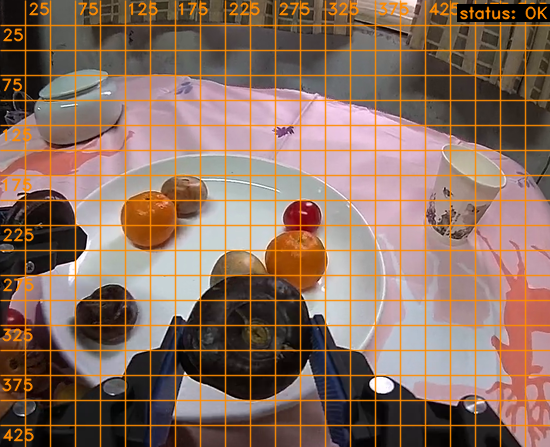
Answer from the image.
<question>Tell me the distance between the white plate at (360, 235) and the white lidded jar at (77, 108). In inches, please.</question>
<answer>15.2</answer>
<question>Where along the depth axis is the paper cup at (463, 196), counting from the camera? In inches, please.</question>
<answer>10.1</answer>
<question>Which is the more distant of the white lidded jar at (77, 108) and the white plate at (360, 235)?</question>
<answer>white lidded jar</answer>
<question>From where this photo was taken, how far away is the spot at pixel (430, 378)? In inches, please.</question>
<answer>7.5</answer>
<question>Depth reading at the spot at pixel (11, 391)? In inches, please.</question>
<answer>5.2</answer>
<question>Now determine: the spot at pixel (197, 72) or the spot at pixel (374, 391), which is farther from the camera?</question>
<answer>spot at pixel (197, 72)</answer>
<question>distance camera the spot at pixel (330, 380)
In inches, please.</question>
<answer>3.2</answer>
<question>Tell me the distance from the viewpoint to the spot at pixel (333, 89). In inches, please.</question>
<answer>36.3</answer>
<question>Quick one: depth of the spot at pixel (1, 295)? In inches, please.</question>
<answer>2.8</answer>
